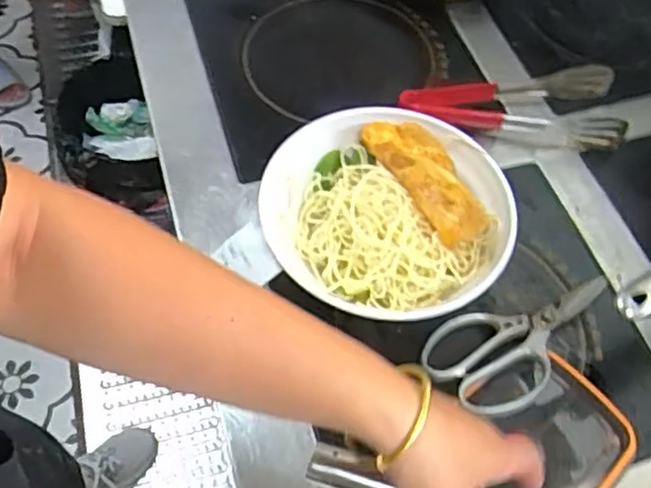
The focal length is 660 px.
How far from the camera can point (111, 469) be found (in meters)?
1.15

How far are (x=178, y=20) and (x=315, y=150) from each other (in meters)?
0.29

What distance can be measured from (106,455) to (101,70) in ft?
2.37

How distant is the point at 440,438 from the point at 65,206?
22.8 centimetres

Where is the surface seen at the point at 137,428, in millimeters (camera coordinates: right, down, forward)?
(-354, 348, 1238)

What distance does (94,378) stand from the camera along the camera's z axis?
1.30 m

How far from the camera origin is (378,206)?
552 millimetres

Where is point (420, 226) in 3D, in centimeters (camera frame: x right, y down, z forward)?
(7.8, -1.4, 54.1)

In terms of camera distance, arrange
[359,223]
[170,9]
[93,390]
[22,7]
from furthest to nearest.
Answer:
[22,7]
[93,390]
[170,9]
[359,223]

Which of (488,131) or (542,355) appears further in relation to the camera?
(488,131)

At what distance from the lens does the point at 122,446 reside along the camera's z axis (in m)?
1.19

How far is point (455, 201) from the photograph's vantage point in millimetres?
538

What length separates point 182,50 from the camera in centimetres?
74.6

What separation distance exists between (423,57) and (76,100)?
32.42 inches

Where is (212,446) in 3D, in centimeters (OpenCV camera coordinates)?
(-21.7, 38.9, 126.4)

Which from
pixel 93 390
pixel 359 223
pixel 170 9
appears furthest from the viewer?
pixel 93 390

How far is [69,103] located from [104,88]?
2.89 inches

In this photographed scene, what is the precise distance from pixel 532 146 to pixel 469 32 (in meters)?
0.17

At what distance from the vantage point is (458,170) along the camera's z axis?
0.59 m

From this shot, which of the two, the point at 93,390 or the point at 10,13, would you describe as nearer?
the point at 93,390

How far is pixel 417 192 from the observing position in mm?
547

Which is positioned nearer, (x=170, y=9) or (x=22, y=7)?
(x=170, y=9)

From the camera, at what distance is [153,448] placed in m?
1.23
